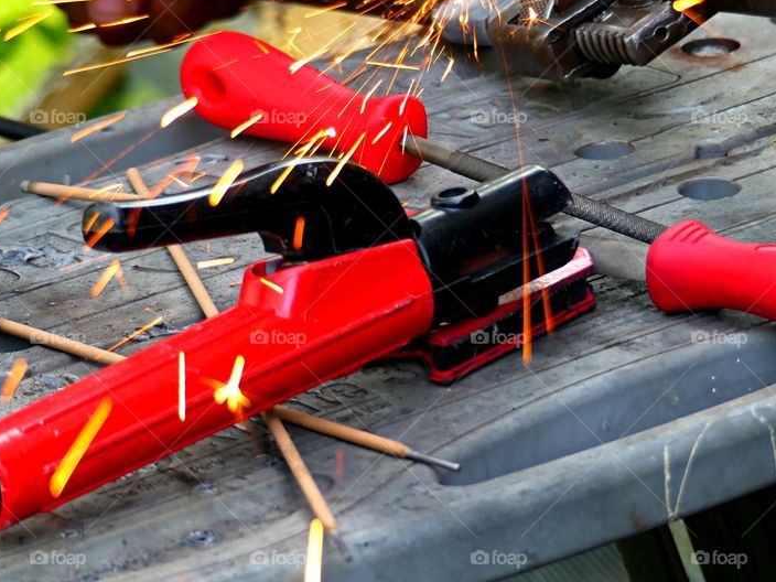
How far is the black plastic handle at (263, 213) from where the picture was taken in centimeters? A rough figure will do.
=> 69 centimeters
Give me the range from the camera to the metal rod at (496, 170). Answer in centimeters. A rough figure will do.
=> 86 centimeters
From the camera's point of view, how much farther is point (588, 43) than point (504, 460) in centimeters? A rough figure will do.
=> 21 centimeters
